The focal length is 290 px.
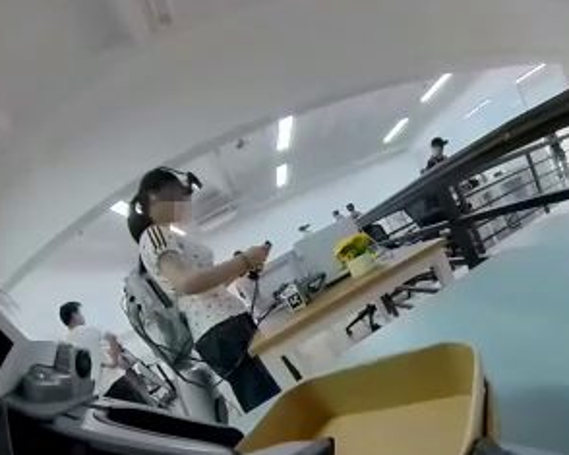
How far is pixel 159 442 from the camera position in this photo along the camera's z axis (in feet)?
0.41

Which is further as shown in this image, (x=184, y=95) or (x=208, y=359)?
(x=184, y=95)

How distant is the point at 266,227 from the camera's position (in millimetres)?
5420

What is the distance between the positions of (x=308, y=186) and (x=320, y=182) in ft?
0.73

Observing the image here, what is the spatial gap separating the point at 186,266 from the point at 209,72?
77.58 inches

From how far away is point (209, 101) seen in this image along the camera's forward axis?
251.5cm

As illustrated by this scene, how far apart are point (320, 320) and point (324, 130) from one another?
178.28 inches

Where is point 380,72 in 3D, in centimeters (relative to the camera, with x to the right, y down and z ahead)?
(78.3, -149.1, 261.2)

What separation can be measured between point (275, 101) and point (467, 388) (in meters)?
2.68

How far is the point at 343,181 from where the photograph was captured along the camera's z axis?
5447 millimetres

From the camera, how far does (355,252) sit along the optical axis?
1.11 meters

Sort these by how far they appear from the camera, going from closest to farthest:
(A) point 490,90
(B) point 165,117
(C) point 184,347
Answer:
(C) point 184,347 < (B) point 165,117 < (A) point 490,90

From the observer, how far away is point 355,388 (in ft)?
0.51

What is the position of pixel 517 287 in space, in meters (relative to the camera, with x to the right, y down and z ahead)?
(0.292, 0.067, 0.285)

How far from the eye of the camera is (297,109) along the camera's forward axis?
2574 mm

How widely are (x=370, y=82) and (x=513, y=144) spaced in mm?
2274

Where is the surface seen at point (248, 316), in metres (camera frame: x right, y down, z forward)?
(-0.158, 0.355, 1.214)

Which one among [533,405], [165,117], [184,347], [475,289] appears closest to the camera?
[533,405]

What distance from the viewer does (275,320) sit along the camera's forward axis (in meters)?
1.13

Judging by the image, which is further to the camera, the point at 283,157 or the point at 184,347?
the point at 283,157

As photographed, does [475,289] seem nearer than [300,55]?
Yes

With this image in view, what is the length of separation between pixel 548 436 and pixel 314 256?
119.7cm

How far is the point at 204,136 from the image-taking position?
98.24 inches
